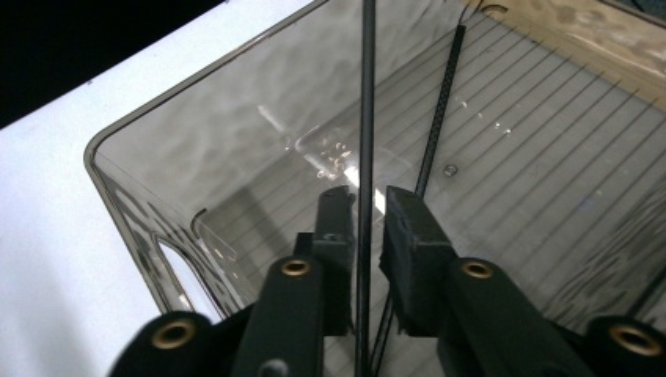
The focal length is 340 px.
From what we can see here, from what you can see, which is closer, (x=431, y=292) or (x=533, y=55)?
(x=431, y=292)

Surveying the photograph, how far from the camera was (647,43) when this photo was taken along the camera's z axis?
0.18 m

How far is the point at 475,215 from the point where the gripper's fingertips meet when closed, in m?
0.09

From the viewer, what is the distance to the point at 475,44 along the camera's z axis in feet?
0.72

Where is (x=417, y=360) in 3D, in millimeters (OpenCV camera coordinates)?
(36, 73, 145)

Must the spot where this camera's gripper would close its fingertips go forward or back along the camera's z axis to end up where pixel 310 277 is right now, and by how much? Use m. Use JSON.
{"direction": "back", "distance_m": 0.045}

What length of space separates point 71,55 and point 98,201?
14.8cm

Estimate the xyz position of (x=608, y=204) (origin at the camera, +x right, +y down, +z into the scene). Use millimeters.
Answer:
(134, 7, 164)

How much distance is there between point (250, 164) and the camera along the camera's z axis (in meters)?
0.19

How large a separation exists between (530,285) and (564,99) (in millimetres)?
112

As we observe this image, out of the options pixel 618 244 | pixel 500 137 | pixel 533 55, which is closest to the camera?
pixel 618 244

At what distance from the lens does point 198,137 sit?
0.16 meters

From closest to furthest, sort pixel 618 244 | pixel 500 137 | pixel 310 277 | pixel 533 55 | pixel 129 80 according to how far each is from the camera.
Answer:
pixel 310 277, pixel 618 244, pixel 500 137, pixel 533 55, pixel 129 80

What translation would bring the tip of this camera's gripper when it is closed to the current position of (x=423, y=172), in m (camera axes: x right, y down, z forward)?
(0.040, -0.018, 0.070)

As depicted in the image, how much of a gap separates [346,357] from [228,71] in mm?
134

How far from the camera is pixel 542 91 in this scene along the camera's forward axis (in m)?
0.20

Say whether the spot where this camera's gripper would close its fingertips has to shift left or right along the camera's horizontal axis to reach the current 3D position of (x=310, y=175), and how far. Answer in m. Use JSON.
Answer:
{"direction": "left", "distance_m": 0.021}

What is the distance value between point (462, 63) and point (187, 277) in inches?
8.09

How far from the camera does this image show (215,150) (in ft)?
0.55

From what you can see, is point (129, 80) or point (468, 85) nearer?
point (468, 85)

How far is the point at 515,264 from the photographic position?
0.515ft

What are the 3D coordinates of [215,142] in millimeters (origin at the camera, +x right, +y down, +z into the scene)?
(-56, -23, 165)

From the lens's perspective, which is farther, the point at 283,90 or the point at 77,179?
the point at 77,179

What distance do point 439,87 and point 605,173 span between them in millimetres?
99

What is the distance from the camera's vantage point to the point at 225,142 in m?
0.17

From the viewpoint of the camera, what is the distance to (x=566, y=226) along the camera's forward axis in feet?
0.53

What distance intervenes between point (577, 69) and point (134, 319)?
11.18 inches
